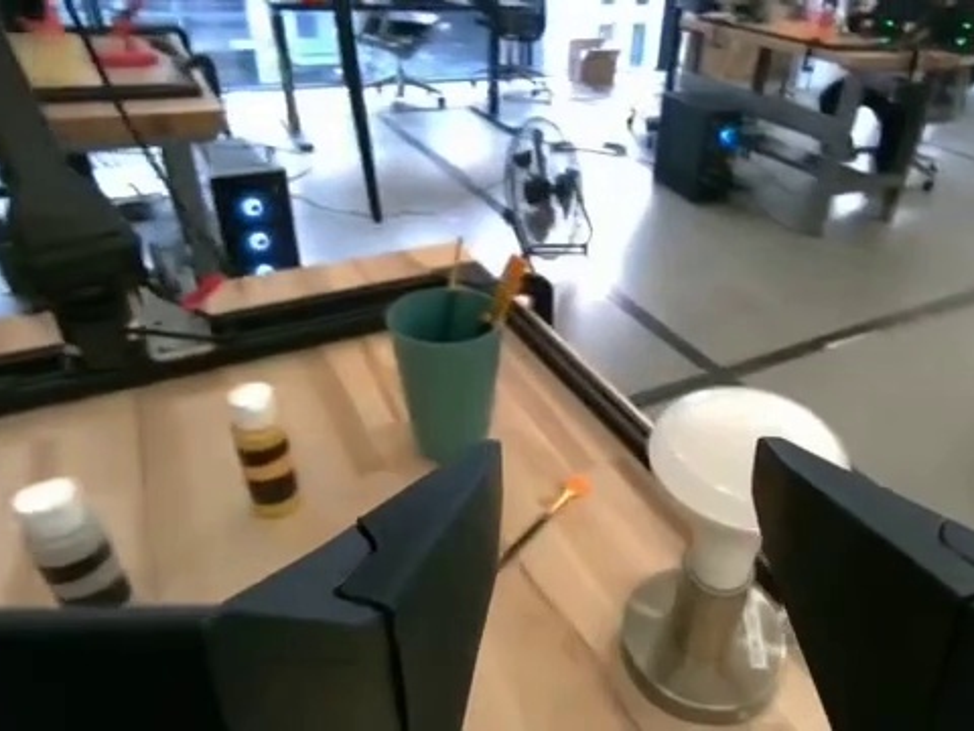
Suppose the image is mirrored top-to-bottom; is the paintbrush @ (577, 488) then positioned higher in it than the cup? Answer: Yes.
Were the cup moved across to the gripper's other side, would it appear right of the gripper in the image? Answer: Yes.
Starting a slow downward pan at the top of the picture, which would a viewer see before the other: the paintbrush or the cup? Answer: The cup.
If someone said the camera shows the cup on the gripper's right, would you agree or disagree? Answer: Disagree.
